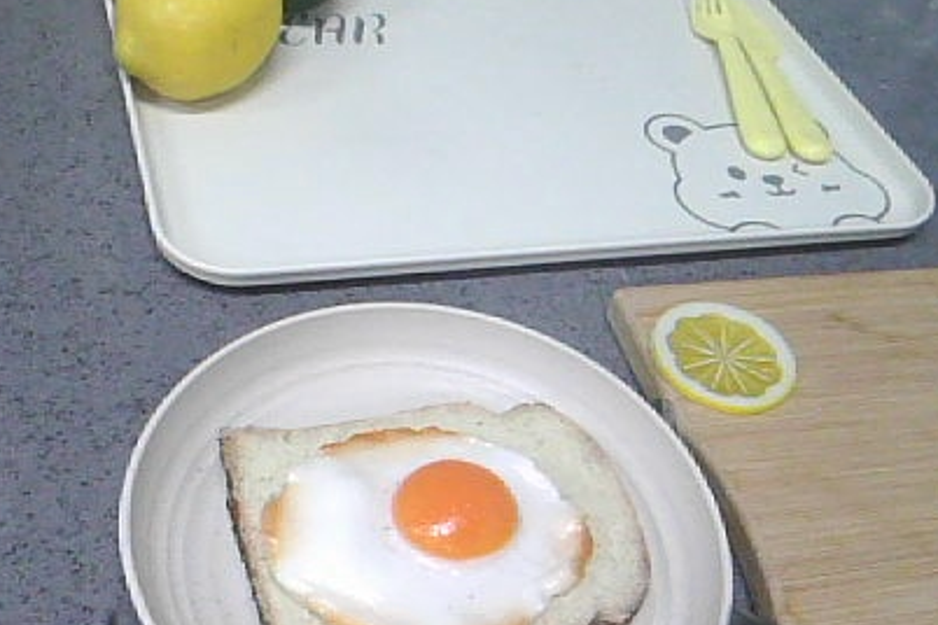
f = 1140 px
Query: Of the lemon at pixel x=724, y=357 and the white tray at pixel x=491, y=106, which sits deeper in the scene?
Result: The white tray
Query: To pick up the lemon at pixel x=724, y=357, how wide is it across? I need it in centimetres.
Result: About 6.1 cm
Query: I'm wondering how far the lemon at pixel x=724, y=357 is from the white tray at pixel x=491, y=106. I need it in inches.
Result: About 8.0 in
